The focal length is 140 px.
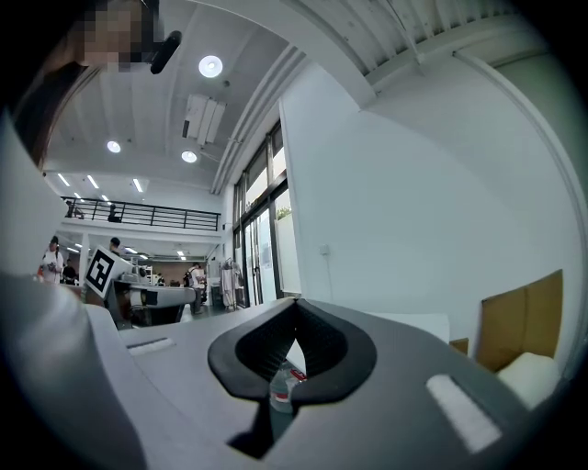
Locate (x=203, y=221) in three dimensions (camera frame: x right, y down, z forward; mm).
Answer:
(-3761, -390, 5107)

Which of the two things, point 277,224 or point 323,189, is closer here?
point 323,189

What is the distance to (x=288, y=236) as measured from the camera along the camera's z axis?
2330mm

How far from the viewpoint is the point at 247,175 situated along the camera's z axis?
15.387ft

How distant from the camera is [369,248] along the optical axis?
3.055 feet

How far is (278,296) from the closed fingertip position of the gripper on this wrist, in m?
2.406

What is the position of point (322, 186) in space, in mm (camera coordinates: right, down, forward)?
(289, -449, 1342)

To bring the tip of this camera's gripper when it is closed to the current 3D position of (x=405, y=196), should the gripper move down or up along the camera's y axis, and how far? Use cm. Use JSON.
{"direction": "up", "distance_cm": 28.0}

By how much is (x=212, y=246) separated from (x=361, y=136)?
647.2cm

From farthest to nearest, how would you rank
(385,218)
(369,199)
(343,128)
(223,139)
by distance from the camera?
(223,139), (343,128), (369,199), (385,218)

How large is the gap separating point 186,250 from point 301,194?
6.305 m

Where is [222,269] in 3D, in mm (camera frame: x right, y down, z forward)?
(-2020, 1084, 3567)

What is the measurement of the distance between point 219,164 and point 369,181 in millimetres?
6042

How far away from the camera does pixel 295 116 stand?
1.893 metres

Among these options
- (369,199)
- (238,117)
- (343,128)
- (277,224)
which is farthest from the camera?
(238,117)

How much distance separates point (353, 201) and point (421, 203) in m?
0.506

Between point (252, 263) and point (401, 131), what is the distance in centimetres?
349.1

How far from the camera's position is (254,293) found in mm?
3053

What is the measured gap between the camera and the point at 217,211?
557.7 centimetres

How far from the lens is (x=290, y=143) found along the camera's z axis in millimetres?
1900

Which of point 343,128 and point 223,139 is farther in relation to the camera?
point 223,139

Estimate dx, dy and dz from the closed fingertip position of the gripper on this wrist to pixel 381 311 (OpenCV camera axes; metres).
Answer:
(0.618, 0.512, 0.683)

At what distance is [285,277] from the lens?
91.01 inches

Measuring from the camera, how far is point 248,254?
143.92 inches

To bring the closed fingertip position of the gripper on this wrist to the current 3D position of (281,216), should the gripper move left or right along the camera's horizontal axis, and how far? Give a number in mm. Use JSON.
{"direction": "left", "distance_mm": 235}

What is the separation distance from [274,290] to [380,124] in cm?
277.2

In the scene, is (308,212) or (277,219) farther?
(277,219)
